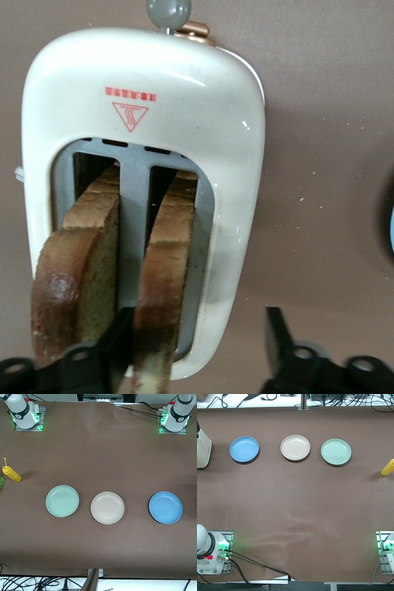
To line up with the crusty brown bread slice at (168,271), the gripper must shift left.
